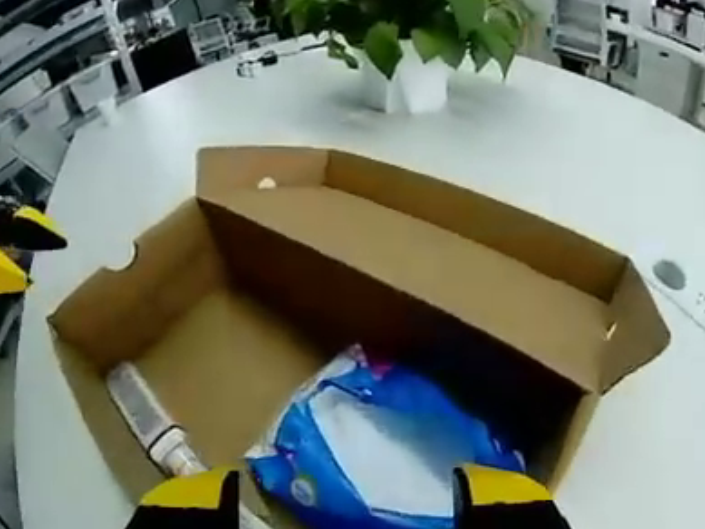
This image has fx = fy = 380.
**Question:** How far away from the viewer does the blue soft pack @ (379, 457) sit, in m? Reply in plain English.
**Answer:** The blue soft pack @ (379, 457) lies at roughly 0.153 m from the camera.

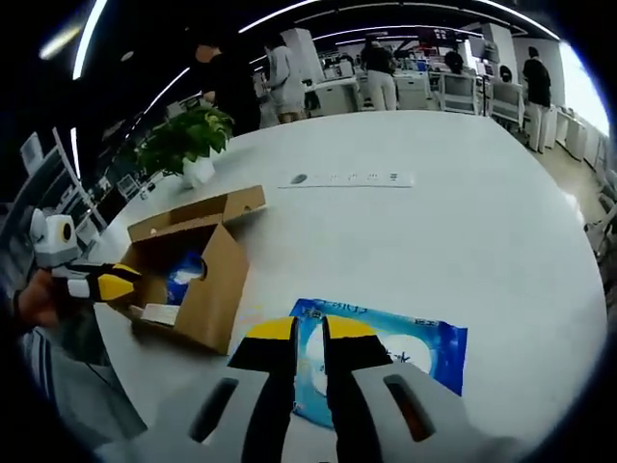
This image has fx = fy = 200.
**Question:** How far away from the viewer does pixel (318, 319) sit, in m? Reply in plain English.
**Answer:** Pixel (318, 319) lies at roughly 0.182 m from the camera.

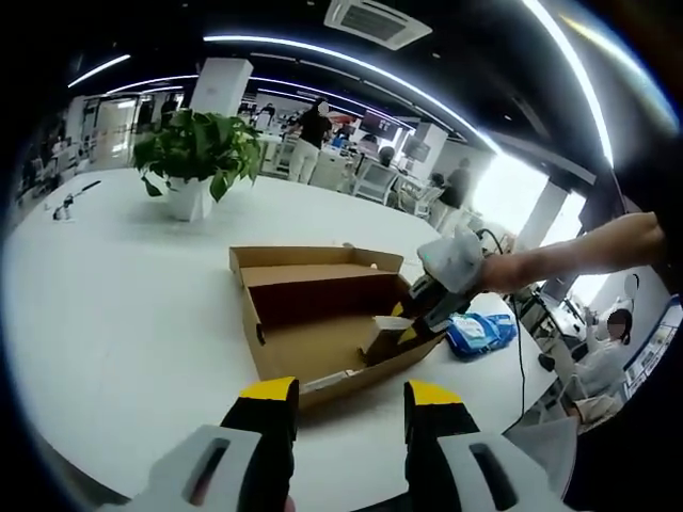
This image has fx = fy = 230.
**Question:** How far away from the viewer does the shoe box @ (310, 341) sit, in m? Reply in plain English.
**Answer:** The shoe box @ (310, 341) lies at roughly 0.339 m from the camera.

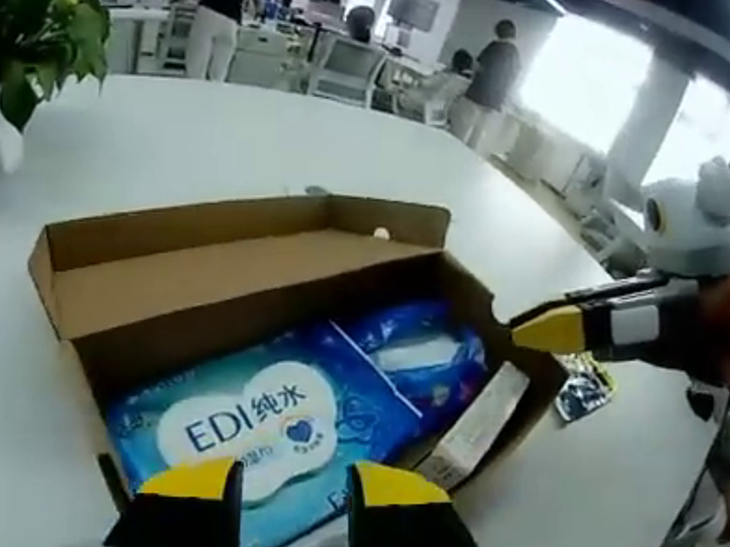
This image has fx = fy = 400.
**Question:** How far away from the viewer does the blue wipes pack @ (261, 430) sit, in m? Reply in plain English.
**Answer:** The blue wipes pack @ (261, 430) lies at roughly 0.200 m from the camera.

